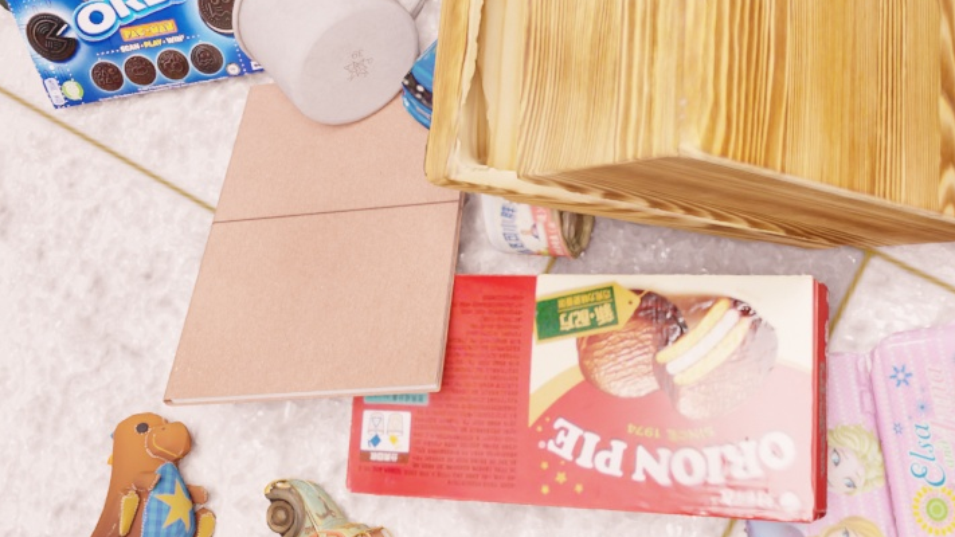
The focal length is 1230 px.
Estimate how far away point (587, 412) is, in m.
0.587
